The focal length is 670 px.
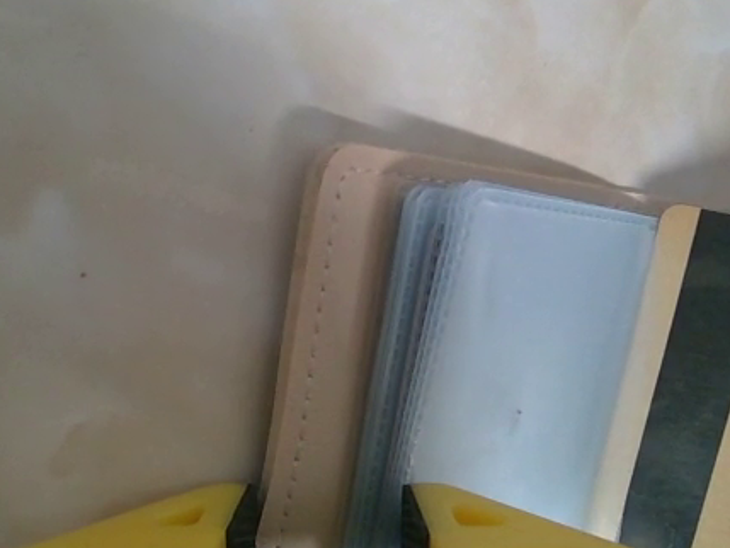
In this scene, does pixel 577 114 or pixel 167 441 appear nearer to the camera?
pixel 167 441

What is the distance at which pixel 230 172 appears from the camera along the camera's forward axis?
0.082 metres

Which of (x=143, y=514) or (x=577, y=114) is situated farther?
(x=577, y=114)

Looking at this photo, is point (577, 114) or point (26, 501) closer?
point (26, 501)

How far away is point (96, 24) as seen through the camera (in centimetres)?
7.1

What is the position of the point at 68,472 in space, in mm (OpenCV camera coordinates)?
(-36, 24, 79)

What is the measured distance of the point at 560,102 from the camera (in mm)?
109

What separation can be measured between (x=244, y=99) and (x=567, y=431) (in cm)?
7.6

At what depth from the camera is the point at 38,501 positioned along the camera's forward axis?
7.7 cm

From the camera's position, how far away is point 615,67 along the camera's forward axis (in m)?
0.114

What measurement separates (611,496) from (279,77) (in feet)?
0.307

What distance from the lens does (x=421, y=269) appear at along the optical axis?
0.092 m

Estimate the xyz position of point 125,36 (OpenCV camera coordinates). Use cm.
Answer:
(-2.7, -2.6, 7.2)

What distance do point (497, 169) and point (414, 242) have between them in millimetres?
22

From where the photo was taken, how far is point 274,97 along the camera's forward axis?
0.083m

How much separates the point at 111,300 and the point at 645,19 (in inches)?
3.86

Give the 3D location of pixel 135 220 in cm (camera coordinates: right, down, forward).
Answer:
(-2.7, -0.6, 7.7)

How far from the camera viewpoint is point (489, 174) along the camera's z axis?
4.04 inches

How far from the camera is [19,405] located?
0.243ft

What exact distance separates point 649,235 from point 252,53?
0.239 ft
